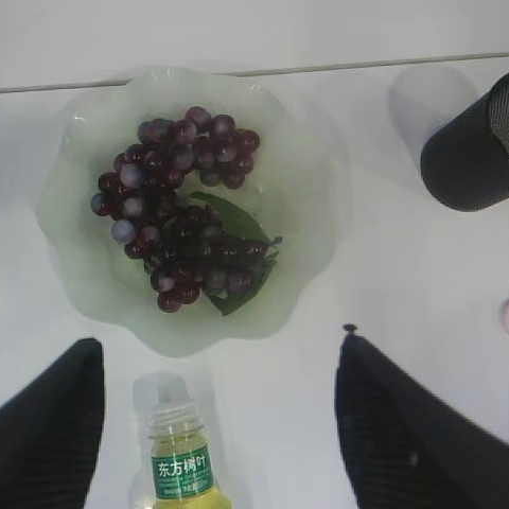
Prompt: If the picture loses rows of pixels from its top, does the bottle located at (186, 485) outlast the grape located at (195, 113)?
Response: yes

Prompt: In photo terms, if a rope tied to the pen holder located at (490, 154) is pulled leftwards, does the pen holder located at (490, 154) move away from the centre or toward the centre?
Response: toward the centre

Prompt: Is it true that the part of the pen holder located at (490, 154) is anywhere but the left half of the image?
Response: yes

